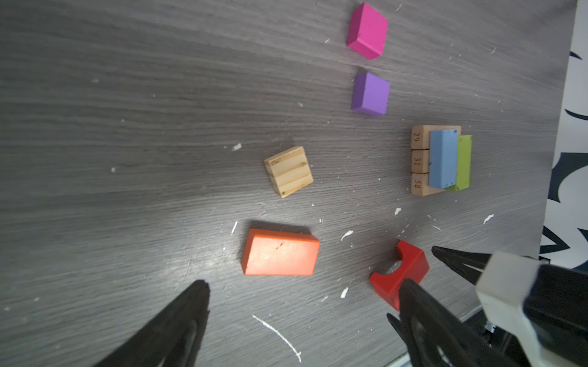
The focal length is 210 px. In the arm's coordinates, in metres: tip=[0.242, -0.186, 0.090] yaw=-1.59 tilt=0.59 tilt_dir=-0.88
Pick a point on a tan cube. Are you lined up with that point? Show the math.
Tan cube: at (288, 170)
Spot straight below the gripper: (258, 240)
Error right in the picture ≈ 0.024 m
Error up in the picture ≈ 0.047 m
Picture right, in the arm's axes = (cos(yaw), sin(yaw)) = (cos(-1.59), sin(-1.59)) = (-0.019, -1.000)
Picture up, in the arm's axes = (-sin(yaw), cos(yaw)) = (1.000, -0.019)
Move = error right × picture right + error up × picture up = 0.024 × (-0.019, -1.000) + 0.047 × (1.000, -0.019) = (0.047, -0.025) m
Target = tip + move = (0.242, -0.186) + (0.047, -0.025) = (0.289, -0.211) m
Length of the move = √(0.047² + (-0.025)²) = 0.053 m
Lined up (within 0.02 m)? 0.053 ≥ 0.02, so no
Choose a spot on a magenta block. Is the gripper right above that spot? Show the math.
Magenta block: at (367, 30)
Spot straight below the gripper: (258, 240)
Error right in the picture ≈ 0.096 m
Error up in the picture ≈ 0.159 m
Picture right, in the arm's axes = (cos(yaw), sin(yaw)) = (cos(-1.59), sin(-1.59)) = (-0.019, -1.000)
Picture up, in the arm's axes = (-sin(yaw), cos(yaw)) = (1.000, -0.019)
Move = error right × picture right + error up × picture up = 0.096 × (-0.019, -1.000) + 0.159 × (1.000, -0.019) = (0.157, -0.099) m
Target = tip + move = (0.242, -0.186) + (0.157, -0.099) = (0.399, -0.285) m
Length of the move = √(0.157² + (-0.099)²) = 0.186 m
Lined up (within 0.02 m)? 0.186 ≥ 0.02, so no
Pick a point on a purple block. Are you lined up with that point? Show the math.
Purple block: at (371, 93)
Spot straight below the gripper: (258, 240)
Error right in the picture ≈ 0.103 m
Error up in the picture ≈ 0.110 m
Picture right, in the arm's axes = (cos(yaw), sin(yaw)) = (cos(-1.59), sin(-1.59)) = (-0.019, -1.000)
Picture up, in the arm's axes = (-sin(yaw), cos(yaw)) = (1.000, -0.019)
Move = error right × picture right + error up × picture up = 0.103 × (-0.019, -1.000) + 0.110 × (1.000, -0.019) = (0.108, -0.105) m
Target = tip + move = (0.242, -0.186) + (0.108, -0.105) = (0.350, -0.291) m
Length of the move = √(0.108² + (-0.105)²) = 0.151 m
Lined up (within 0.02 m)? 0.151 ≥ 0.02, so no
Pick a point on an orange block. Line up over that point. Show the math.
Orange block: at (279, 254)
Spot straight below the gripper: (258, 240)
Error right in the picture ≈ 0.016 m
Error up in the picture ≈ -0.015 m
Picture right, in the arm's axes = (cos(yaw), sin(yaw)) = (cos(-1.59), sin(-1.59)) = (-0.019, -1.000)
Picture up, in the arm's axes = (-sin(yaw), cos(yaw)) = (1.000, -0.019)
Move = error right × picture right + error up × picture up = 0.016 × (-0.019, -1.000) + (-0.015) × (1.000, -0.019) = (-0.015, -0.016) m
Target = tip + move = (0.242, -0.186) + (-0.015, -0.016) = (0.227, -0.202) m
Length of the move = √((-0.015)² + (-0.016)²) = 0.022 m
Already lined up (within 0.02 m)? 0.022 ≥ 0.02, so no
